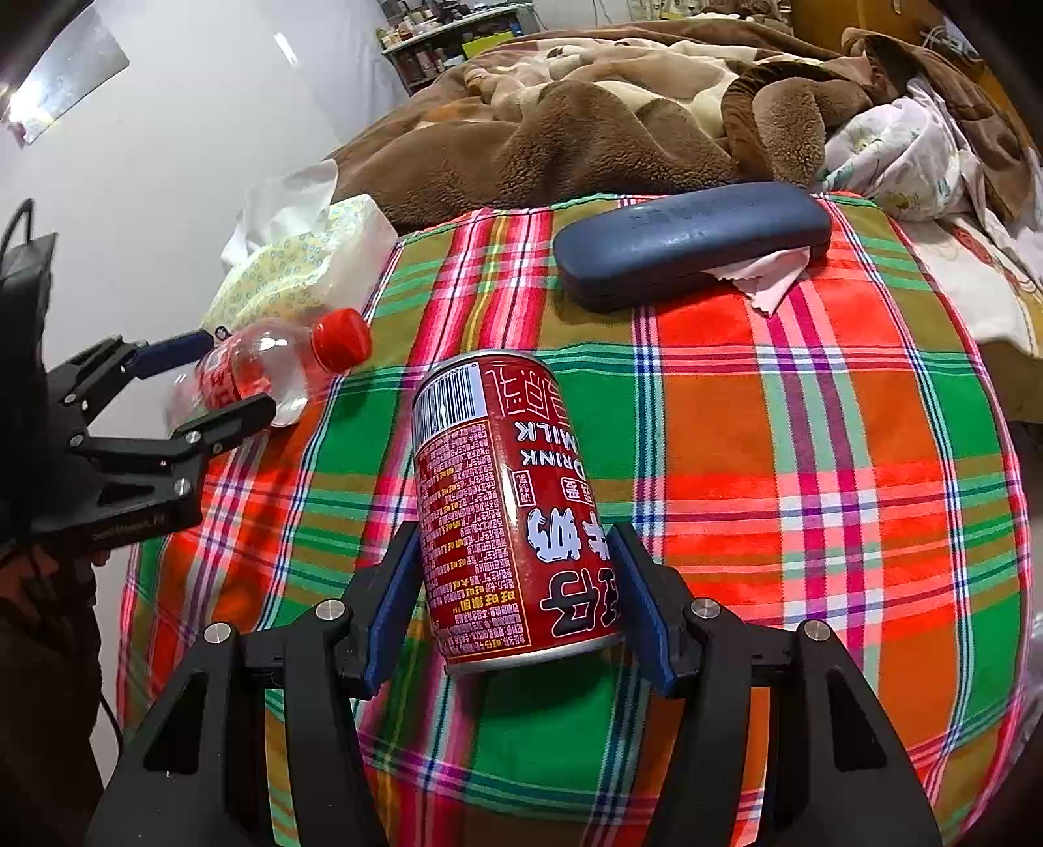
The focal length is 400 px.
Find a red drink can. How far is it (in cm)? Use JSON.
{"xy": [519, 577], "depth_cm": 8.4}
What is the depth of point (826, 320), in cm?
13.0
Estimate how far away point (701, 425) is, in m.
0.130
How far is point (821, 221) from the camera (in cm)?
12.8
